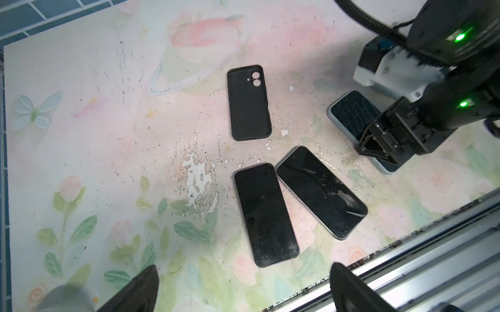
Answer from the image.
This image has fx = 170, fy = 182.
Q: Gripper needs to go left or right to reach the black phone at (351, 113)?
A: Right
Q: tell me up or down in the wrist image to point at the black phone at (351, 113)
A: Up
Q: What about the phone case at (250, 118), within 10 centimeters of the jaw tips?
A: No
Q: What's the approach-axis offset to the black phone at (351, 113) from the fingertips? No need to be exact.
A: Approximately 27 centimeters
